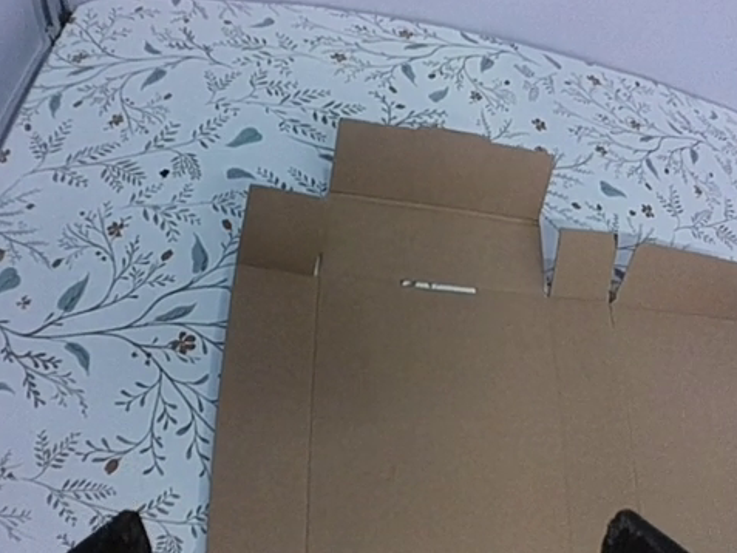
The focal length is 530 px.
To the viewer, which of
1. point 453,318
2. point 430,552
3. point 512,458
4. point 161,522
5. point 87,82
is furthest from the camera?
point 87,82

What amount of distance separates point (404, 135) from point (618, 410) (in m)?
0.27

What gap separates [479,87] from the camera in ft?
1.68

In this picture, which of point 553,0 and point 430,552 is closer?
point 430,552

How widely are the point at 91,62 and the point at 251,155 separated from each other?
0.20m

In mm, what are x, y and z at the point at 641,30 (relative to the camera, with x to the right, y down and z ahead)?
(336, -305, 543)

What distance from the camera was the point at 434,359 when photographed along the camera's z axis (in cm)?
36.1

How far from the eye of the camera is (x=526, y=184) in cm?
40.7

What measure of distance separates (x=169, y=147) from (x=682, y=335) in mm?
473

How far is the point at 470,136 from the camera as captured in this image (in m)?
0.39

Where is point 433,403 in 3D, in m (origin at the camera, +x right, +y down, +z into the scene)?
(0.044, 0.086, 0.346)

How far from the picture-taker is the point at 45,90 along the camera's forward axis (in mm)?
409

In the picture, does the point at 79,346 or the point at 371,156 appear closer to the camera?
the point at 79,346

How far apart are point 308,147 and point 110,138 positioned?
170mm

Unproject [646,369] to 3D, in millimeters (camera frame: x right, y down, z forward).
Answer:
(230, 77, 391)

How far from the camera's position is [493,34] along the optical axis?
0.57 m

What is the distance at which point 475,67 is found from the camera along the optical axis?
0.53 metres

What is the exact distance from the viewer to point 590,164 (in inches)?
19.43

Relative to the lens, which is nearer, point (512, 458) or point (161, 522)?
point (161, 522)

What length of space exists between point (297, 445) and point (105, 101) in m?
0.34

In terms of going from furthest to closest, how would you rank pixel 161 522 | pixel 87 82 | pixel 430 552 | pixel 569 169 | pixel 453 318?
pixel 569 169 > pixel 87 82 > pixel 453 318 > pixel 430 552 > pixel 161 522

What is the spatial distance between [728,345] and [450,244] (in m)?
0.30

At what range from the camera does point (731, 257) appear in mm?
482
